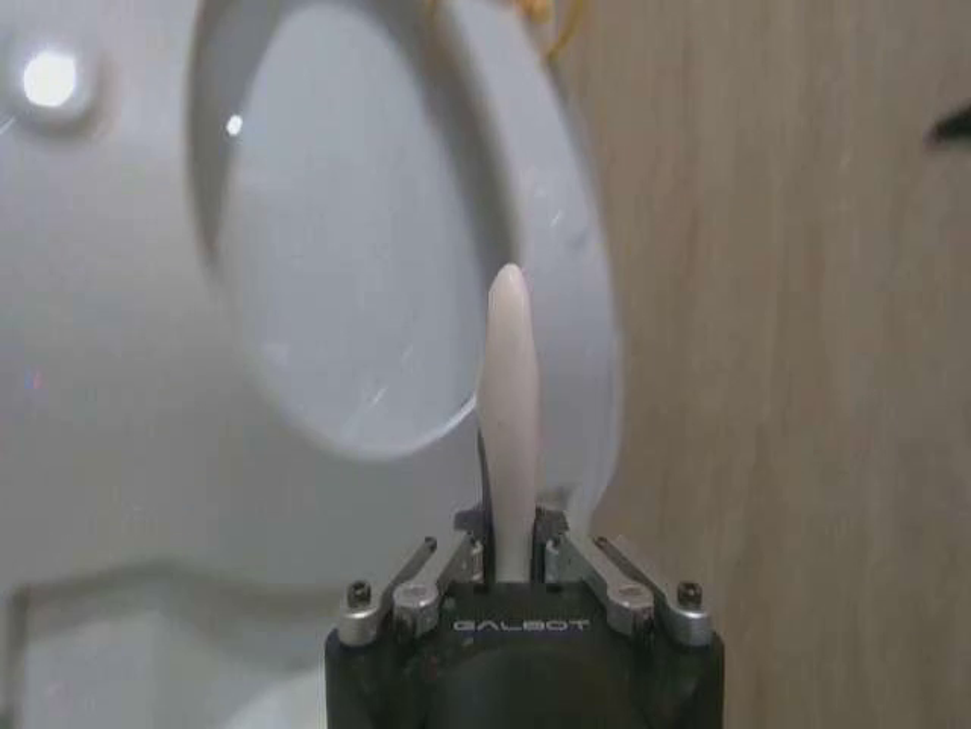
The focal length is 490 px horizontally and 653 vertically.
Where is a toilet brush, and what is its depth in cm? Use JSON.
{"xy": [512, 410], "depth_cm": 16.9}
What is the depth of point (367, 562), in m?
0.305
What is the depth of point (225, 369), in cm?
23.3
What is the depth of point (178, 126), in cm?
23.3
